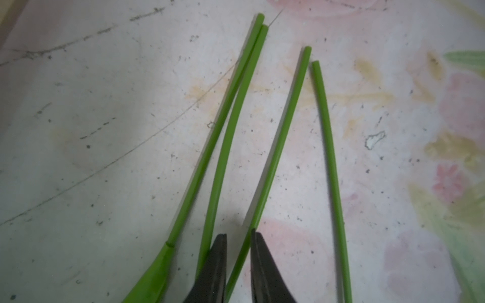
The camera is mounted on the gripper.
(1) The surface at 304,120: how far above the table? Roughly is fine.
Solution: Its height is 0.00 metres.
